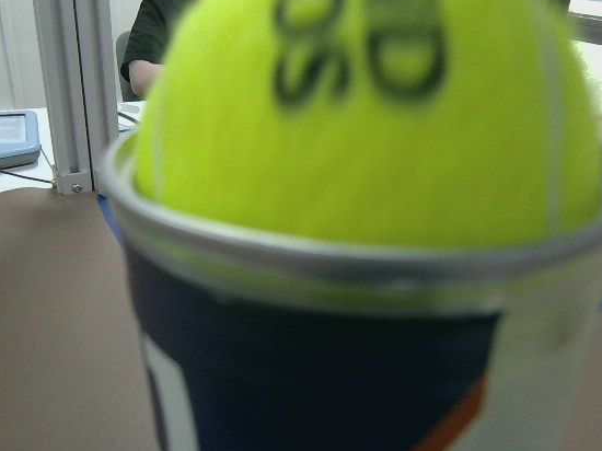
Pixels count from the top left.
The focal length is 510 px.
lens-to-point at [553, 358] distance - 17.0 centimeters.
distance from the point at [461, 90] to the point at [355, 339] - 7.2 centimeters.
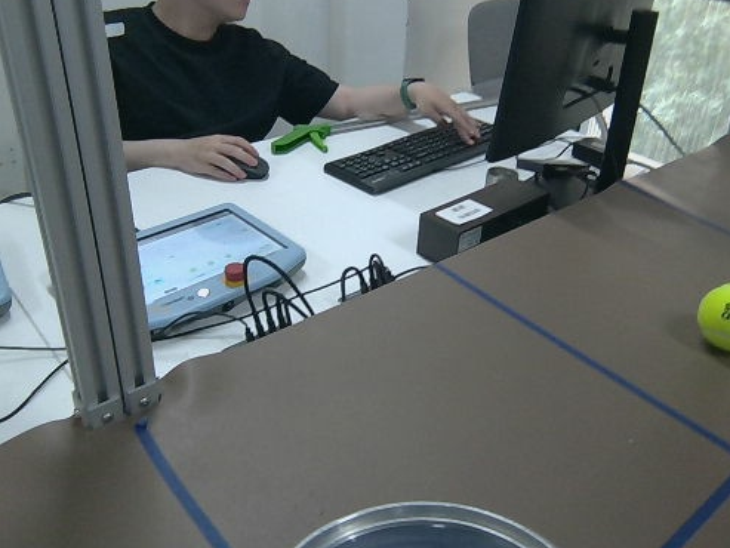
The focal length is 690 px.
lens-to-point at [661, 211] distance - 99.3 centimeters.
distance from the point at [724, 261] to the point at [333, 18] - 198.8 centimeters.
